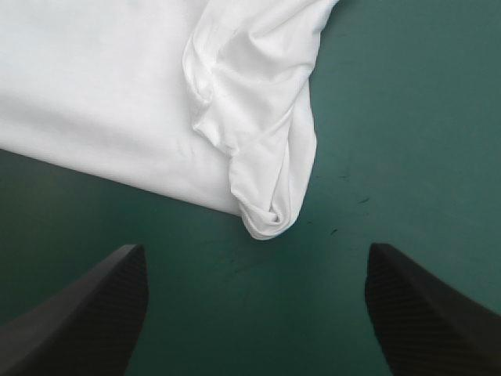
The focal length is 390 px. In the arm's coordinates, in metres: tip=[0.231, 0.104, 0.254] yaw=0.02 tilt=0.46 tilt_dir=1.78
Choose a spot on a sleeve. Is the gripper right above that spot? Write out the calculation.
Sleeve: pixel (249, 58)
Spot straight below the gripper: (269, 235)
Offset right in the picture ≈ -0.017 m
Offset up in the picture ≈ 0.122 m
Picture right, in the arm's axes = (cos(yaw), sin(yaw)) = (cos(0.02), sin(0.02)) = (1.000, 0.020)
Picture up, in the arm's axes = (-sin(yaw), cos(yaw)) = (-0.020, 1.000)
Move = offset right * picture right + offset up * picture up = -0.017 * (1.000, 0.020) + 0.122 * (-0.020, 1.000) = (-0.019, 0.122) m
New position = tip + move = (0.231, 0.104) + (-0.019, 0.122) = (0.212, 0.226) m
Distance to move = sqrt((-0.019)^2 + 0.122^2) = 0.123 m
Lined up (within 0.02 m)? 0.123 >= 0.02, so no
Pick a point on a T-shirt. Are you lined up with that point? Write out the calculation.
T-shirt: pixel (173, 98)
Spot straight below the gripper: (269, 235)
Offset right in the picture ≈ -0.075 m
Offset up in the picture ≈ 0.100 m
Picture right, in the arm's axes = (cos(yaw), sin(yaw)) = (cos(0.02), sin(0.02)) = (1.000, 0.020)
Picture up, in the arm's axes = (-sin(yaw), cos(yaw)) = (-0.020, 1.000)
Move = offset right * picture right + offset up * picture up = -0.075 * (1.000, 0.020) + 0.100 * (-0.020, 1.000) = (-0.077, 0.099) m
New position = tip + move = (0.231, 0.104) + (-0.077, 0.099) = (0.154, 0.203) m
Distance to move = sqrt((-0.077)^2 + 0.099^2) = 0.125 m
Lined up (within 0.02 m)? 0.125 >= 0.02, so no
